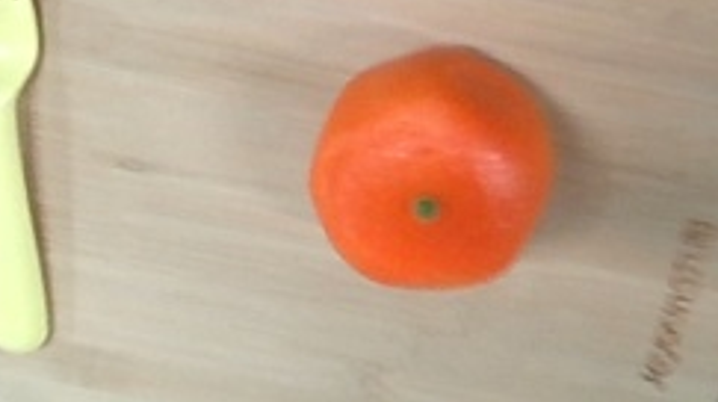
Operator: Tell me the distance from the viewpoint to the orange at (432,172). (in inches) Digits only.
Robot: 13.1
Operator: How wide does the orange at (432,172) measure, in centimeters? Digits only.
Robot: 7.3
